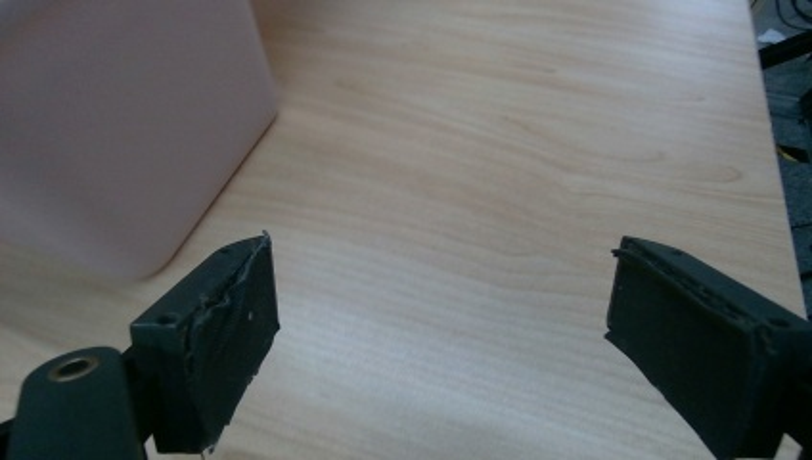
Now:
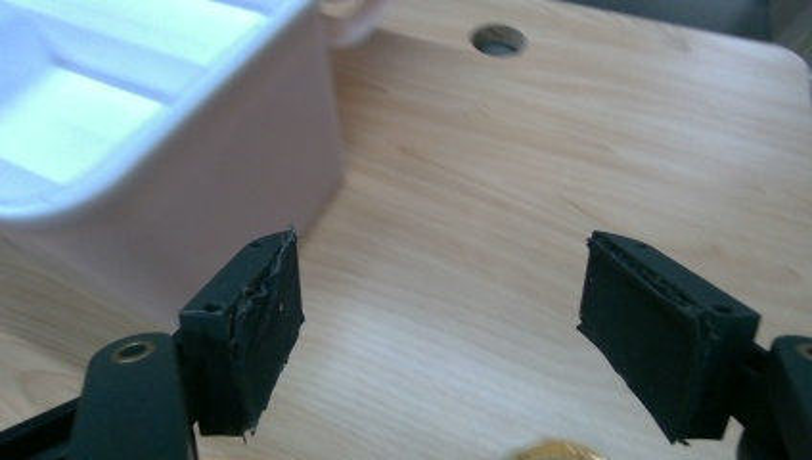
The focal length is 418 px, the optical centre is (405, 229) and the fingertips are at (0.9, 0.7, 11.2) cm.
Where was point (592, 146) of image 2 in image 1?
[535, 69]
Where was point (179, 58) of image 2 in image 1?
out of view
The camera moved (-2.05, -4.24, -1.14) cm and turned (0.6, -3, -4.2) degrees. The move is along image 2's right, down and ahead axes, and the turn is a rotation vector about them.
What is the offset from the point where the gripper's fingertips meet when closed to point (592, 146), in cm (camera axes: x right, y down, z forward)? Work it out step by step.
Same point in image 1: (535, 69)
Lens distortion: small
With the camera's turn undone = (535, 69) rotated by (-0.6, 3, 4.2) degrees = (570, 82)
Disparity in y = 82 - 146 = -64 px
Pixels from centre = 82 - 229 = -147 px
Depth = (focal length * move down - pixels from centre * move ahead) / disparity = (418 * (-4.24) - (-147) * (-1.14)) / (-64) = (-1772.32 - 167.58) / (-64) = -1939.9 / (-64) = 30.3 cm
Right of the camera = (x - centre x) * depth / focal length = (592 - 405) * 30.3 / 418 = 13.6 cm
Down from the camera = (y - centre y) * depth / focal length = (146 - 229) * 30.3 / 418 = -6.0 cm
Offset = (right, down, depth) - fingertips = (13.6, -6.0, 30.3) - (0.9, 0.7, 11.2) = (12.7, -6.7, 19.1) cm
Between the fingers? no
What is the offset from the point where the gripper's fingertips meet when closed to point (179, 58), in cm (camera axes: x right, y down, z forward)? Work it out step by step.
Same point in image 1: out of view, so can't triangulate
Depth ≈ 19.9 cm
Right of the camera ≈ -10.9 cm
Down from the camera ≈ -8.2 cm
Offset = (right, down, depth) - fingertips = (-10.9, -8.2, 19.9) - (0.9, 0.7, 11.2) = (-11.8, -8.9, 8.7) cm
Between the fingers? no
